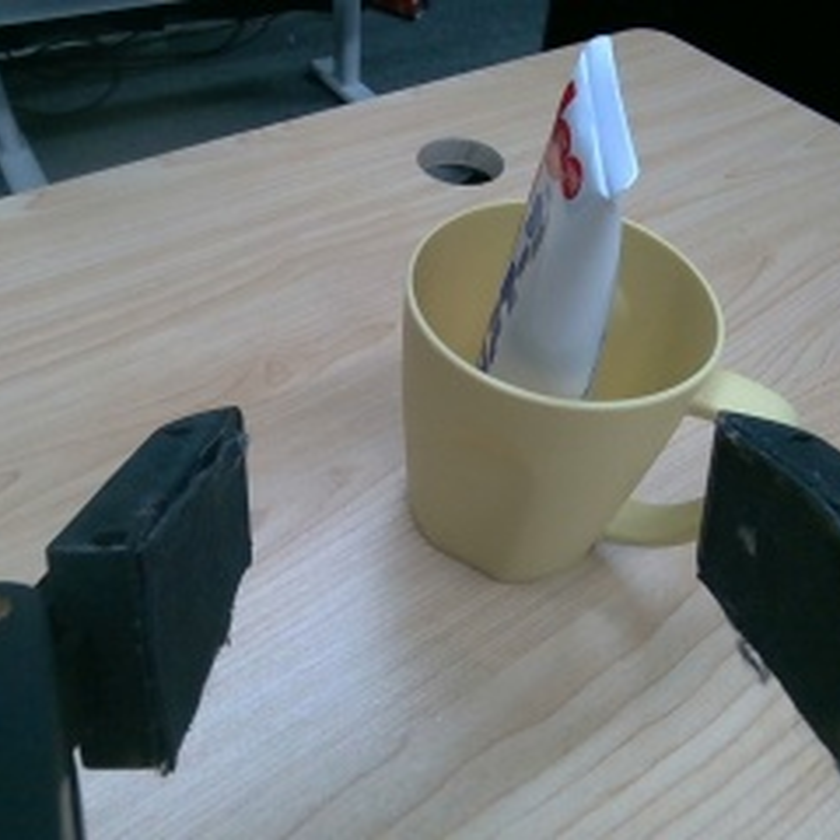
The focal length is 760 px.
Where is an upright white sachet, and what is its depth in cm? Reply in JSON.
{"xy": [565, 225], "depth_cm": 15.7}
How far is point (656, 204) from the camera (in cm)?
41.8
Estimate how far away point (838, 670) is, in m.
0.074
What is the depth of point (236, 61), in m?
1.851
